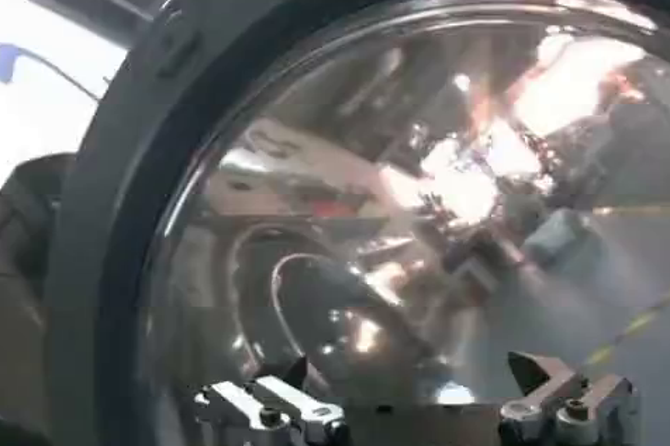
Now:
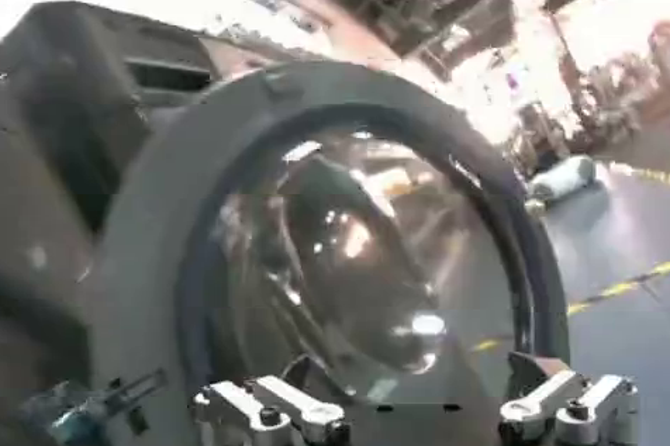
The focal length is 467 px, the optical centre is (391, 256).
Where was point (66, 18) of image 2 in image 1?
[51, 165]
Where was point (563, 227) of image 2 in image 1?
[565, 280]
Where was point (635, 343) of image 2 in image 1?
out of view
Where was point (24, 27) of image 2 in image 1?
[13, 180]
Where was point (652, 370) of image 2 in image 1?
out of view
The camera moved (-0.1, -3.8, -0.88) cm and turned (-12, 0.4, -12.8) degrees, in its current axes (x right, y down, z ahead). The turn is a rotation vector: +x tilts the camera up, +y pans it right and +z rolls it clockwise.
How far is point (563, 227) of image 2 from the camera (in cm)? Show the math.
Same point in image 1: (565, 280)
Lens distortion: small
With the camera's turn undone = (565, 280) rotated by (12, -0.4, 12.8) degrees = (563, 220)
Disparity in y = 220 - 227 = -7 px, too small to triangulate
Estimated depth ≈ 331.4 cm
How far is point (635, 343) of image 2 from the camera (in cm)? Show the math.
Same point in image 1: out of view, so can't triangulate
Estimated depth ≈ 130.6 cm
